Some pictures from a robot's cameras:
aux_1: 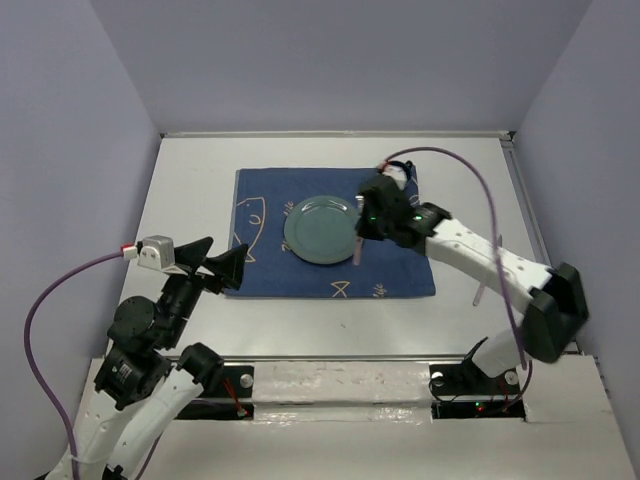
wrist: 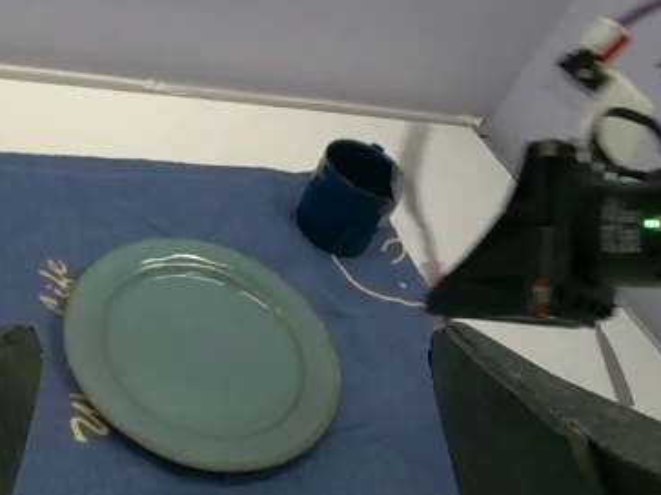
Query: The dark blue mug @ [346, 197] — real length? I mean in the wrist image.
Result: The real-world length of the dark blue mug @ [346, 197] comes to approximately 121 mm.
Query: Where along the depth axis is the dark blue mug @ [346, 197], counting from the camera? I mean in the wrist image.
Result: From the lens, the dark blue mug @ [346, 197] is about 666 mm away.
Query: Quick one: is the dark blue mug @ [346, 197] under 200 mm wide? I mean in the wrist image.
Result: yes
